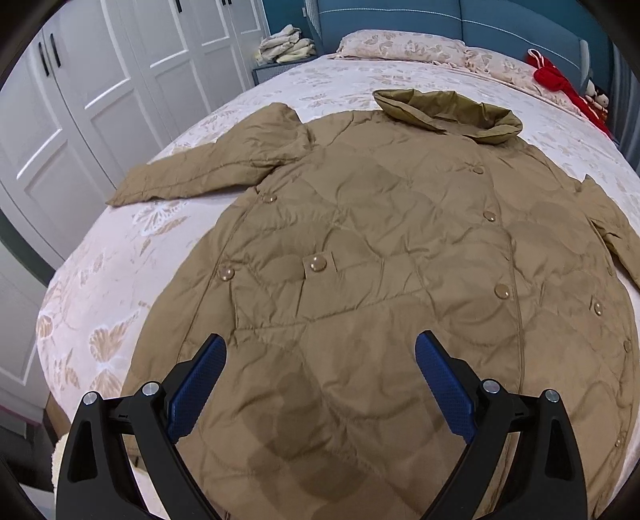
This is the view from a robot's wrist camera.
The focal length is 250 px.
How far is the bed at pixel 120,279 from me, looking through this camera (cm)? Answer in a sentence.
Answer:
The camera is separated from the bed at pixel 120,279 by 24.3 centimeters.
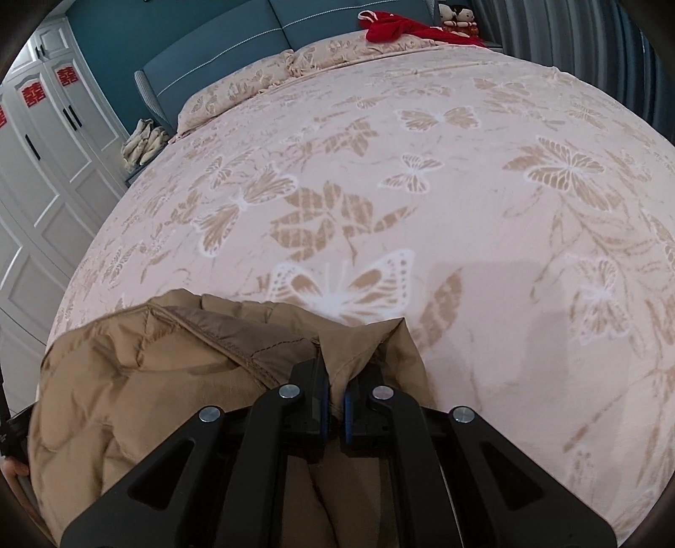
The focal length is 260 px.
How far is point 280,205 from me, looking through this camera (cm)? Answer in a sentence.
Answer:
The camera is separated from point 280,205 by 26.2 centimeters.
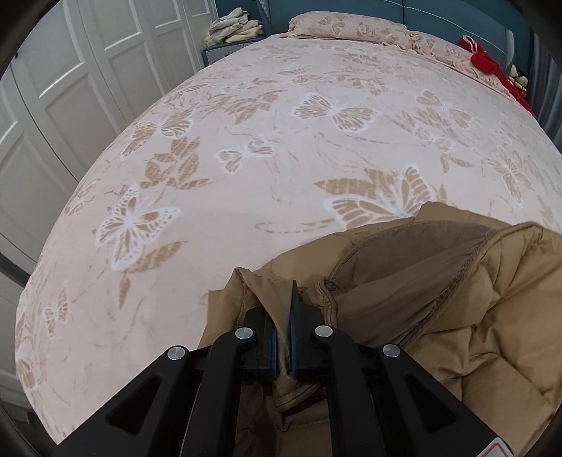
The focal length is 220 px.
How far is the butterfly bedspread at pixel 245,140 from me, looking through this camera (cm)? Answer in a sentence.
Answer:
The camera is separated from the butterfly bedspread at pixel 245,140 by 24.5 centimeters.
